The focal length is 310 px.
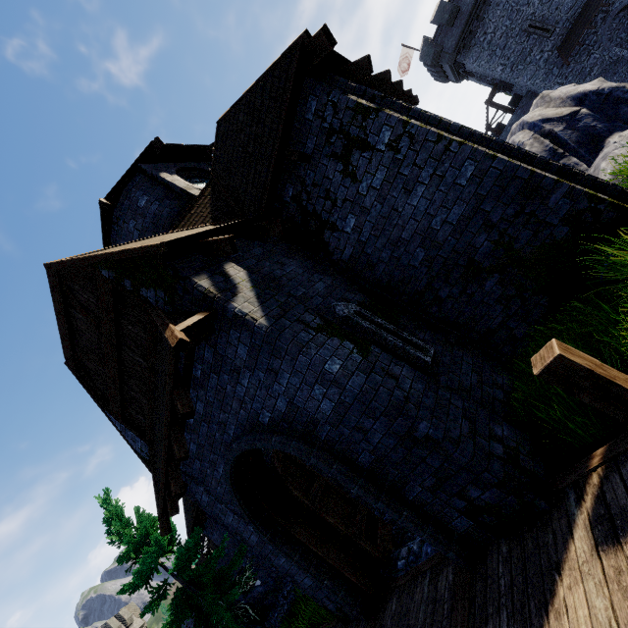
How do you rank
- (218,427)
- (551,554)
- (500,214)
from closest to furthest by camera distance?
(551,554) < (500,214) < (218,427)

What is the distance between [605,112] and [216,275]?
1239 centimetres

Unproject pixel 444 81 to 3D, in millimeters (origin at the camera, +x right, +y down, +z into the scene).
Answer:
(15671, -27761, 37562)

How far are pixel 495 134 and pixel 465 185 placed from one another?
3976cm

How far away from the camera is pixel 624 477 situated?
2.92 meters

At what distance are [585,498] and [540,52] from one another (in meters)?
37.0

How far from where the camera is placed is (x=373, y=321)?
556 cm

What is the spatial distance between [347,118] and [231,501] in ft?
27.2

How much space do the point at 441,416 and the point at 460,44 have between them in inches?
1450

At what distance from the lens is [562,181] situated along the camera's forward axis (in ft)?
15.3

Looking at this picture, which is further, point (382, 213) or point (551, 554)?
point (382, 213)

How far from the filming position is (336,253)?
673cm

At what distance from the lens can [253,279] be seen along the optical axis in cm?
516

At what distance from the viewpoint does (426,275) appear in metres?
6.06

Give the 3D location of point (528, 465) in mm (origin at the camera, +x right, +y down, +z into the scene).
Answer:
(2619, 1852, 3836)

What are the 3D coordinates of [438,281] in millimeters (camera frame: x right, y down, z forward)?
(2377, -629, 6012)

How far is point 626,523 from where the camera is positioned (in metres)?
2.68

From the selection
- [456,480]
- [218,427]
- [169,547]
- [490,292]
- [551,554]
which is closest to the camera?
[551,554]

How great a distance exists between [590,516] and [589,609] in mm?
764

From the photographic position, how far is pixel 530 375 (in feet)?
17.9

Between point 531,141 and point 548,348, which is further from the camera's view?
point 531,141

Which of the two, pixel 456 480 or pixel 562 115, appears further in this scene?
pixel 562 115

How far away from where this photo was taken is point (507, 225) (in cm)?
514
